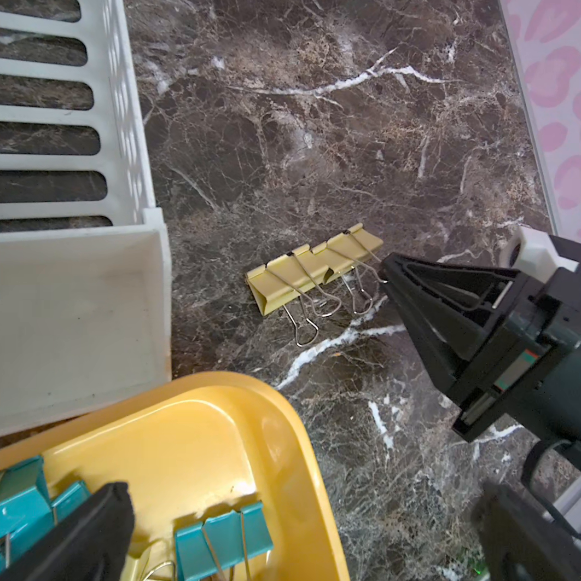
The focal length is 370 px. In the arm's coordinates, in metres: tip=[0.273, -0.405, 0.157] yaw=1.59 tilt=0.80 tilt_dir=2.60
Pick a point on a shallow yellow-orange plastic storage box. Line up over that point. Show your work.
Shallow yellow-orange plastic storage box: at (204, 442)
Where the gripper would land: (191, 428)
Error right in the picture ≈ 0.009 m
Error up in the picture ≈ -0.008 m
Picture right, in the arm's axes = (cos(yaw), sin(yaw)) = (cos(1.59), sin(1.59)) = (-0.019, 1.000)
Picture up, in the arm's axes = (-sin(yaw), cos(yaw)) = (-1.000, -0.019)
Move = error right * picture right + error up * picture up = 0.009 * (-0.019, 1.000) + (-0.008) * (-1.000, -0.019) = (0.008, 0.009) m
Target = tip + move = (0.273, -0.405) + (0.008, 0.009) = (0.281, -0.396) m
Distance to move = sqrt(0.008^2 + 0.009^2) = 0.012 m
Lined up before the move (within 0.02 m)? 0.012 < 0.02, so yes
